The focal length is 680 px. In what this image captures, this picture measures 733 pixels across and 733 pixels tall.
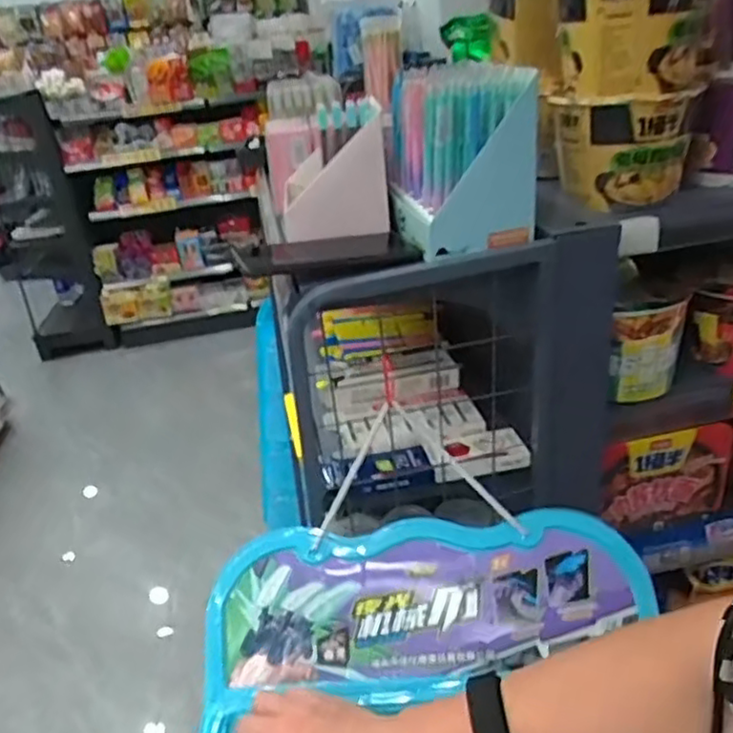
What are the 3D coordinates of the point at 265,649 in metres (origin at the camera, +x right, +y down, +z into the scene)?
(-0.088, 0.246, 0.590)

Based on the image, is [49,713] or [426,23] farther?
[426,23]

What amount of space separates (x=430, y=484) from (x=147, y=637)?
1.513 meters

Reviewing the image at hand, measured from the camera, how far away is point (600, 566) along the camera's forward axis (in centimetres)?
58.0

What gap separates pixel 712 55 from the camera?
0.736 meters

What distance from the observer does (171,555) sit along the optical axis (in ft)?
7.584

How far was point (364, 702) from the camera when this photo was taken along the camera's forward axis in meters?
0.572

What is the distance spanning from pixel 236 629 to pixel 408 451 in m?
0.243

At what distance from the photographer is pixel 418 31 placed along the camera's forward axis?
7.230ft

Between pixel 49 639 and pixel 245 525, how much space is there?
68.4cm

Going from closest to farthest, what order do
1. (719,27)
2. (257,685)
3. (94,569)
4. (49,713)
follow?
(257,685)
(719,27)
(49,713)
(94,569)

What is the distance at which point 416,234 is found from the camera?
63.5 cm

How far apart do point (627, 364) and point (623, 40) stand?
1.064 ft

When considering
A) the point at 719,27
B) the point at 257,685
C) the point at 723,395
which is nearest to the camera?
the point at 257,685

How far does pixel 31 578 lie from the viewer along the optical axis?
2.244 meters

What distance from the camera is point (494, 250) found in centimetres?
59.9

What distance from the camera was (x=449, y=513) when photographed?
2.521 ft

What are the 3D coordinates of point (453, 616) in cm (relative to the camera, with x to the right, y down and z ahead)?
(7.5, 21.5, 58.5)

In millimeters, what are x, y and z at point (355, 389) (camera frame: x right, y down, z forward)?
(-13, 27, 791)

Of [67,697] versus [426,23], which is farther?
[426,23]

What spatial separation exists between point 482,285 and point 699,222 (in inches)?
10.04

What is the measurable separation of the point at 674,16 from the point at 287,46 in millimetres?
2348

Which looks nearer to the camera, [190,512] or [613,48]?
[613,48]
